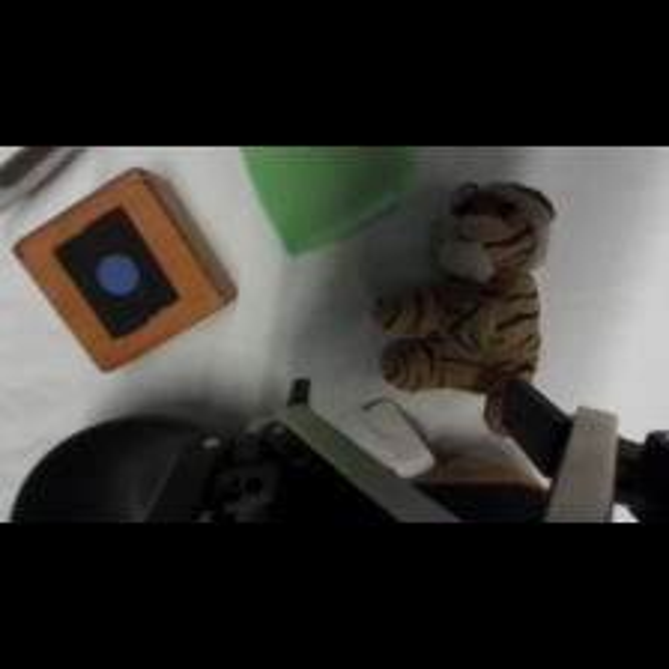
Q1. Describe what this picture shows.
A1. A robot gripper reaches over a white surface holding a stuffed animal, a wooden block with a dark patch and a blue circle, a green object and a round black object.

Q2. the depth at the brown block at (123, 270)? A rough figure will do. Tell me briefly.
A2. Somewhere near 0.21 m.

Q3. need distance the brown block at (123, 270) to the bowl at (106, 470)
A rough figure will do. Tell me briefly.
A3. approx 0.14 m

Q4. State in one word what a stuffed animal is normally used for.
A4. Play

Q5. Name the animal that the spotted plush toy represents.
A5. It's a tiger, with stripes rather than spots.

